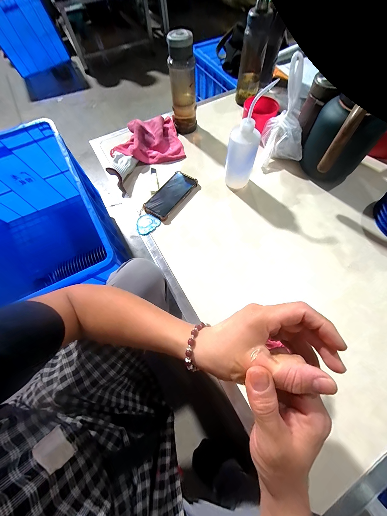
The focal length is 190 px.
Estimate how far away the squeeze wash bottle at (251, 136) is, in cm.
47.6
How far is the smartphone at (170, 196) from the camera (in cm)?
53.8
